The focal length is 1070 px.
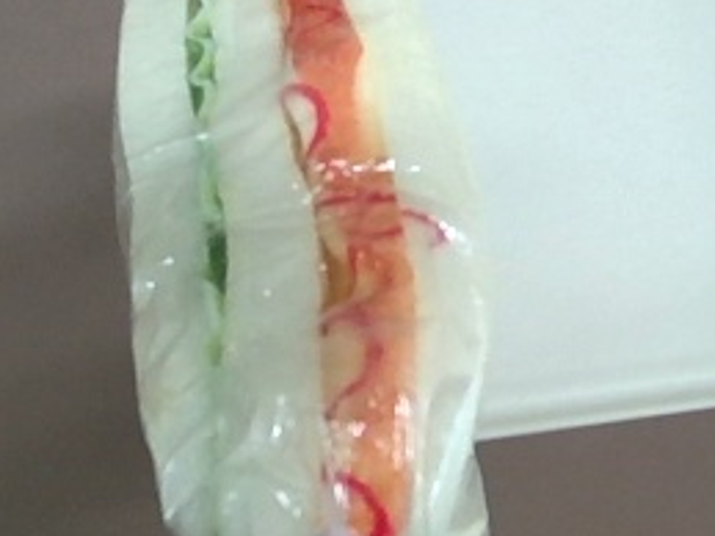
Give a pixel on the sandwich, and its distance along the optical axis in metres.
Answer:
(299,291), 0.144 metres

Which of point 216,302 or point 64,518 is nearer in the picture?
point 216,302

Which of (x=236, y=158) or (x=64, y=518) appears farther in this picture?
(x=64, y=518)

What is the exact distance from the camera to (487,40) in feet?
1.338

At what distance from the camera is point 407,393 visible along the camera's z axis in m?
0.138

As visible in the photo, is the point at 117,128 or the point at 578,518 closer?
the point at 117,128

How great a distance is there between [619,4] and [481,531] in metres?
0.306

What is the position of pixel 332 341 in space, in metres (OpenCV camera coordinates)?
(-0.003, 0.009, 0.139)

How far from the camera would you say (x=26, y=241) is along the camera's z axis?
1.423 feet

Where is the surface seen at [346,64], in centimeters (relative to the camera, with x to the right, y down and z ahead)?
(-0.2, -3.1, 16.3)

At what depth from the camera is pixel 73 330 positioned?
17.43 inches

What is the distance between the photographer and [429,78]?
0.164 metres

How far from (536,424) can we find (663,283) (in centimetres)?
7.8

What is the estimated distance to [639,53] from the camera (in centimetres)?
40.8

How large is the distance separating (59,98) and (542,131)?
0.190 meters

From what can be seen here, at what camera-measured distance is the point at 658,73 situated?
1.345 ft

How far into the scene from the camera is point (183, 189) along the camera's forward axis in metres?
0.159

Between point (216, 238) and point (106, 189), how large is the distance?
0.286 meters
